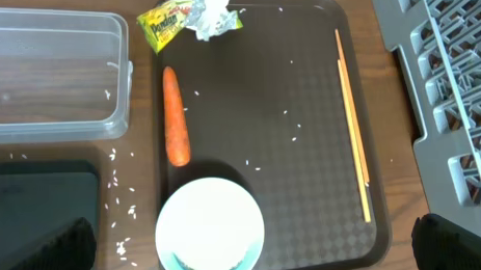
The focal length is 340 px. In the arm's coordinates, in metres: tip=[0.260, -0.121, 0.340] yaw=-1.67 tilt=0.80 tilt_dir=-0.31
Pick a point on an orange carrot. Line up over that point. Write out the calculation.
Orange carrot: pixel (177, 142)
Where the gripper would land: (196, 226)
Error right in the picture ≈ -0.029 m
Error up in the picture ≈ 0.098 m
Picture right, in the arm's axes = (cos(yaw), sin(yaw)) = (cos(-1.67), sin(-1.67)) = (-0.099, -0.995)
Picture up, in the arm's axes = (-sin(yaw), cos(yaw)) = (0.995, -0.099)
Move = error right × picture right + error up × picture up = -0.029 × (-0.099, -0.995) + 0.098 × (0.995, -0.099) = (0.100, 0.019) m
Goal = tip + move = (0.260, -0.121) + (0.100, 0.019) = (0.360, -0.102) m
Length of the move = √(0.100² + 0.019²) = 0.102 m
Lined up to begin with (within 0.02 m)? 0.102 ≥ 0.02, so no
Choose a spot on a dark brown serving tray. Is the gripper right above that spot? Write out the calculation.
Dark brown serving tray: pixel (260, 73)
Where the gripper would land: (196, 226)
Error right in the picture ≈ 0.080 m
Error up in the picture ≈ 0.213 m
Picture right, in the arm's axes = (cos(yaw), sin(yaw)) = (cos(-1.67), sin(-1.67)) = (-0.099, -0.995)
Picture up, in the arm's axes = (-sin(yaw), cos(yaw)) = (0.995, -0.099)
Move = error right × picture right + error up × picture up = 0.080 × (-0.099, -0.995) + 0.213 × (0.995, -0.099) = (0.204, -0.101) m
Goal = tip + move = (0.260, -0.121) + (0.204, -0.101) = (0.464, -0.222) m
Length of the move = √(0.204² + (-0.101)²) = 0.228 m
Lined up (within 0.02 m)? 0.228 ≥ 0.02, so no
